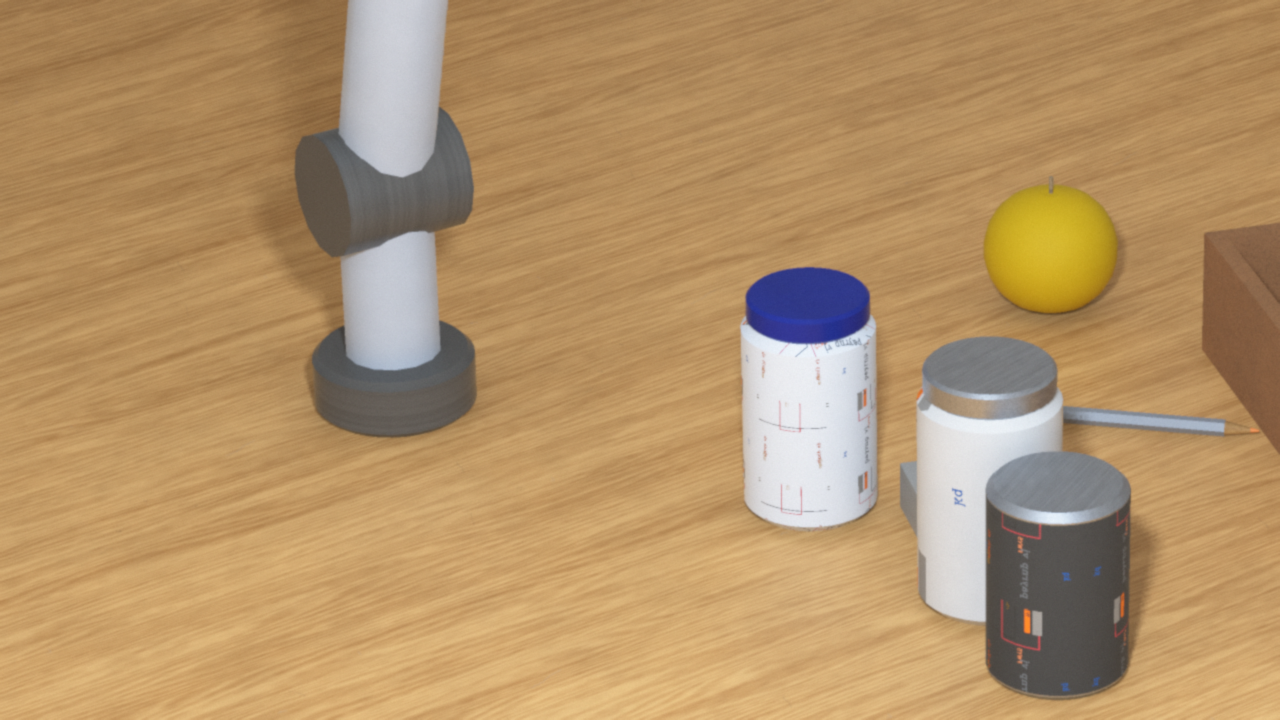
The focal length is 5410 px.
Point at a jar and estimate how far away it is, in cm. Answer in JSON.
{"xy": [809, 399], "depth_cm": 290.6}
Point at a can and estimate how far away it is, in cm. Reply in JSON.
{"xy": [1057, 575], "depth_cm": 274.5}
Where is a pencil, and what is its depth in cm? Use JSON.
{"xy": [1152, 421], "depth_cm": 303.7}
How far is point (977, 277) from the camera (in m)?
3.220
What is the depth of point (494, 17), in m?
3.583
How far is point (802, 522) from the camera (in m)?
2.941
